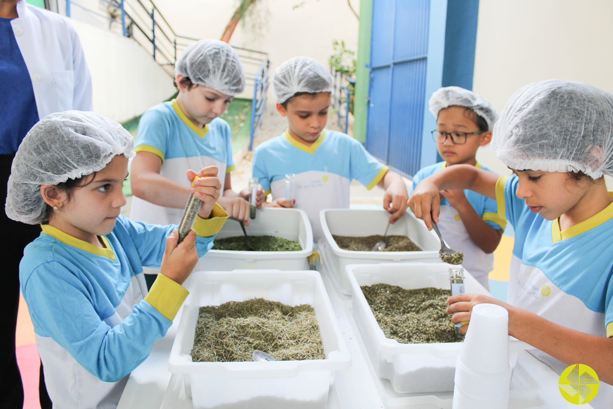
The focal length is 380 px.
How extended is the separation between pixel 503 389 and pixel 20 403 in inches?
56.4

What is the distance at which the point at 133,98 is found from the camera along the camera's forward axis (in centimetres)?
480

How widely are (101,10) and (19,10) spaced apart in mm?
3911

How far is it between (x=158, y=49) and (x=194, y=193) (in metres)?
5.54

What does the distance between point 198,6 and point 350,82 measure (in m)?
2.78

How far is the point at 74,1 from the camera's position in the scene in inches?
149

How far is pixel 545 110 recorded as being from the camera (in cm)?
75

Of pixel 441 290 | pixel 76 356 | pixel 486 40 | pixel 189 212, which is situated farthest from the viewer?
pixel 486 40

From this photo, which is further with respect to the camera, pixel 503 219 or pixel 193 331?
pixel 503 219

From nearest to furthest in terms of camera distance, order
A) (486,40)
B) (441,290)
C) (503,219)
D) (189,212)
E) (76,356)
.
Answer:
(76,356) < (189,212) < (441,290) < (503,219) < (486,40)

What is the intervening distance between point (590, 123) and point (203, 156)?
3.77ft

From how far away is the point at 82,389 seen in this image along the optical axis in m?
0.71

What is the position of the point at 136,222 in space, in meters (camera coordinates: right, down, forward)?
(-0.45, 0.05, 1.00)

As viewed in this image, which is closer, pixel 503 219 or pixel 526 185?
pixel 526 185

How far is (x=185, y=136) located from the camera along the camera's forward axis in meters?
1.35

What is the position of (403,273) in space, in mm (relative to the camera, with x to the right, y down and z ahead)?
(240, 171, 937)

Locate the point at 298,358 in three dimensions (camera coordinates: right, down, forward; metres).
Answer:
(-0.01, 0.27, 0.66)

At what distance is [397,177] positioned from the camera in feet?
4.87

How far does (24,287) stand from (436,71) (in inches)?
124

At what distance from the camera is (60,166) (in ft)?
2.34

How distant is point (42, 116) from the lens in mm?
1152

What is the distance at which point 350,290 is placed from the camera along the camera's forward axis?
3.26 ft

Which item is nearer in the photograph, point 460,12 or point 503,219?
point 503,219
